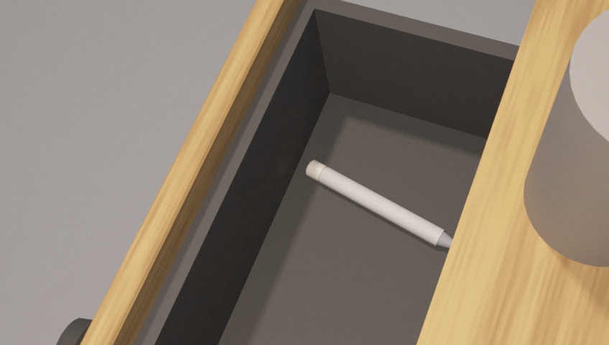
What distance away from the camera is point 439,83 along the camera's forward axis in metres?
0.358

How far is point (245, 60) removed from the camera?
313 mm

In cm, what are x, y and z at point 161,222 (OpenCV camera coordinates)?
(-5.6, 2.0, 28.7)

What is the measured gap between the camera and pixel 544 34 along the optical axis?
28.0 cm

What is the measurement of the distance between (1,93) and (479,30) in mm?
493

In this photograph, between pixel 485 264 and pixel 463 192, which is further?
pixel 463 192

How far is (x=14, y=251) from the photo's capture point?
0.681 metres

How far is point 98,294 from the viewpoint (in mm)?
653

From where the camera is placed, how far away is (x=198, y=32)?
0.758 metres

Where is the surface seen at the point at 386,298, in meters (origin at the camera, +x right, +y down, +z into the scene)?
(0.041, 0.063, 0.361)

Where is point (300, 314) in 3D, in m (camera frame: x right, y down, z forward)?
(-0.002, 0.071, 0.364)

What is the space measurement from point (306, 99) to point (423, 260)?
0.102 metres

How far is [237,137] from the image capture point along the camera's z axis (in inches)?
12.58

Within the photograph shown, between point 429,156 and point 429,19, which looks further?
point 429,19

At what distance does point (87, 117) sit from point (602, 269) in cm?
59.2

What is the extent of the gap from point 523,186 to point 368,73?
0.141 m

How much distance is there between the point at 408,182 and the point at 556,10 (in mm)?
130

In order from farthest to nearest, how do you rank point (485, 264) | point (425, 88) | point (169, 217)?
point (425, 88) > point (169, 217) > point (485, 264)

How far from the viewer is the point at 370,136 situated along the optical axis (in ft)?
1.310

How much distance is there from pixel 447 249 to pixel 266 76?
0.418 feet

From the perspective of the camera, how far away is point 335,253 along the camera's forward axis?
1.229 ft

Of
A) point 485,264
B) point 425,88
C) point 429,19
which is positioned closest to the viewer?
point 485,264
